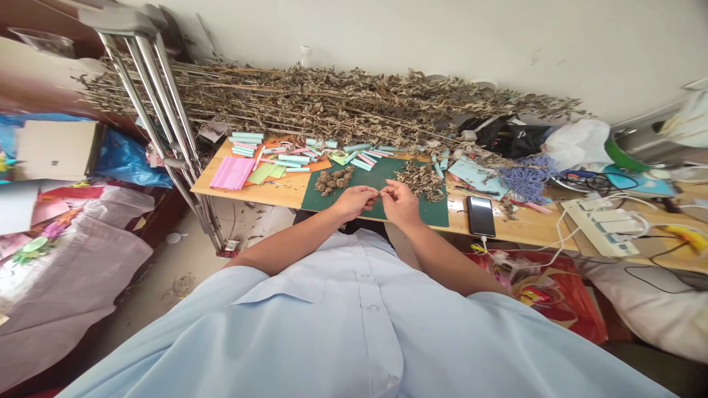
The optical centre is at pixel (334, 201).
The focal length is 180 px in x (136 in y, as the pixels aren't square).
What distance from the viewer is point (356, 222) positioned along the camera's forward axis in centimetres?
70.0

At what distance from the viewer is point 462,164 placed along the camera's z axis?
569 mm

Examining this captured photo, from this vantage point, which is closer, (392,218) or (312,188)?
(392,218)

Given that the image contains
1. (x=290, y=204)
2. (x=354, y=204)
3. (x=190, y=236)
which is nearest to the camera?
(x=354, y=204)

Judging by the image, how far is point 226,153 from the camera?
57.9 cm

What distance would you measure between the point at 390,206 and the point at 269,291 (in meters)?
0.311

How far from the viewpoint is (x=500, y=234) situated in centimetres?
53.6

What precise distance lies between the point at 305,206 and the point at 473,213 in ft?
1.696

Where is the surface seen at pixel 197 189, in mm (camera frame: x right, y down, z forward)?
(-415, -47, 533)

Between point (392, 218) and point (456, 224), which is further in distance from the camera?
point (456, 224)

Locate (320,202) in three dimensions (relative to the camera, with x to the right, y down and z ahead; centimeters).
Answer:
(-4.2, 0.7, 52.2)

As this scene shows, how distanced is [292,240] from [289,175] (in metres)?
0.298

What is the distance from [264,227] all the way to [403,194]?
102.5cm

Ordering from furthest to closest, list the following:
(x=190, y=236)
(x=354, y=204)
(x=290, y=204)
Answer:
(x=190, y=236)
(x=290, y=204)
(x=354, y=204)

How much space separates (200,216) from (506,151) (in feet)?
4.187

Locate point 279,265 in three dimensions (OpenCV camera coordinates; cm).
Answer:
(-10.6, 16.5, 34.0)

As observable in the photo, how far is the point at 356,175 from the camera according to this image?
0.574 metres

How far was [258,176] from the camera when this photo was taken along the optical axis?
1.809 ft

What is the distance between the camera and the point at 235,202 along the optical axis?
4.094 feet

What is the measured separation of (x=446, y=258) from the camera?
354 millimetres

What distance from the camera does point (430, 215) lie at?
54.0 cm

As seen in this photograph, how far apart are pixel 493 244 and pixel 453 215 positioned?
101.4cm

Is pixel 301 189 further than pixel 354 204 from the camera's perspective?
Yes
